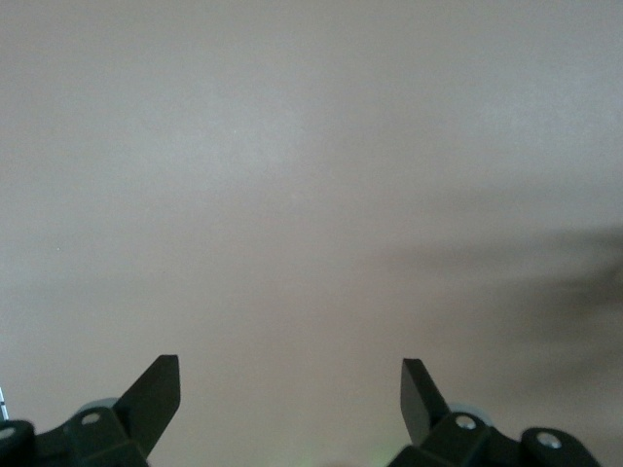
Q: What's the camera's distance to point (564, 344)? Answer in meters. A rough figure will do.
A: 0.61 meters.
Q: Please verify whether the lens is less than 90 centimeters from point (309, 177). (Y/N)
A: Y.
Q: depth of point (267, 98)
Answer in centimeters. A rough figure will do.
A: 58 centimeters.
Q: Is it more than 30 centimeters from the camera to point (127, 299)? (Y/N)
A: Y.
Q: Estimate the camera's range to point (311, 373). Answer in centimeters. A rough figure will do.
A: 66 centimeters.
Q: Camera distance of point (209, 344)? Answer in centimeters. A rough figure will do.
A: 67 centimeters.
